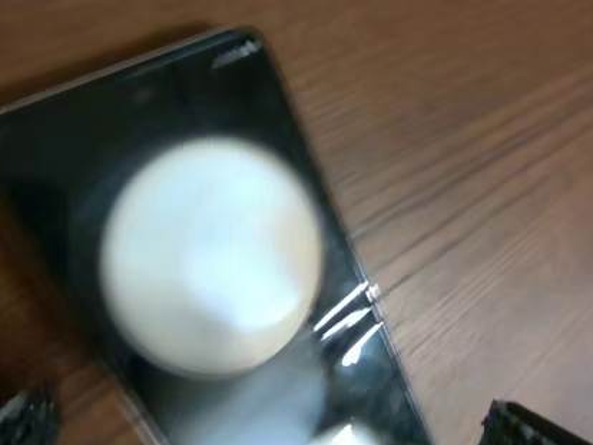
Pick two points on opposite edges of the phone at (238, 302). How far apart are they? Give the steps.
Physical size ≈ 7.3 cm
Edge pixels: (104, 362), (353, 252)
Size in pixels = √((353 - 104)² + (362 - 252)²) = 272 px
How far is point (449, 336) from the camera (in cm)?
16.6
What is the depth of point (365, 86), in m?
0.14
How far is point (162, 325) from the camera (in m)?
0.11
